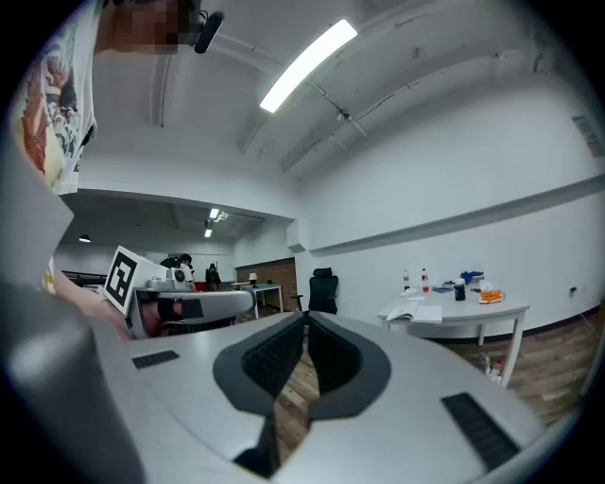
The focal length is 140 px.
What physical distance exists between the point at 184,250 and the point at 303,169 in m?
5.728

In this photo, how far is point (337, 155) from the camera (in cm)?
240.3

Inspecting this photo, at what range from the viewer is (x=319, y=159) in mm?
2639

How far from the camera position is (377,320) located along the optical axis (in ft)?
6.076

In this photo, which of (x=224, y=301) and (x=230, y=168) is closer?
(x=224, y=301)

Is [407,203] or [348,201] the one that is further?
[348,201]

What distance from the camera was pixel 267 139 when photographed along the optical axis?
2210mm

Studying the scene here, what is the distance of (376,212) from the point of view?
186.4cm

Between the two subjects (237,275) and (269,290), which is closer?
(269,290)

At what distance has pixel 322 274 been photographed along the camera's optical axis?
8.162ft

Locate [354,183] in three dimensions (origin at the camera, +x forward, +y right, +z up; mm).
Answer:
(2147, 801, 970)

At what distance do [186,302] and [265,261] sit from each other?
4.408 meters

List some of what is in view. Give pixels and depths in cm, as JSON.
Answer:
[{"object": "book", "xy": [423, 311], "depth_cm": 76.2}]

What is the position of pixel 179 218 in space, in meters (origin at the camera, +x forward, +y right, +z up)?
(4.593, -4.949, 1.000)

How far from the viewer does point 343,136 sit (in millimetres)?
2045

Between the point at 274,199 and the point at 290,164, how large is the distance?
0.803 m

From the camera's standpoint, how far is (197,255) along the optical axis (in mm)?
5277

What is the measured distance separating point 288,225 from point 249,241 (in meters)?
2.989
